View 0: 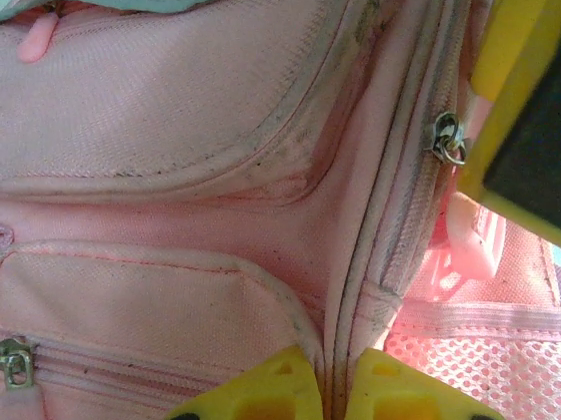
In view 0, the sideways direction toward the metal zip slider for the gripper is left.
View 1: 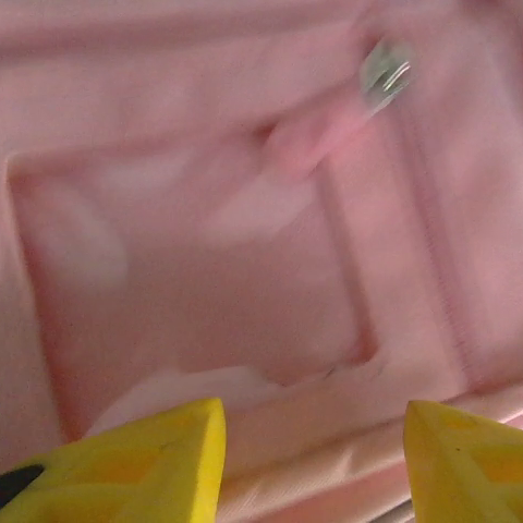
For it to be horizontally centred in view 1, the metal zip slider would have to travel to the left.
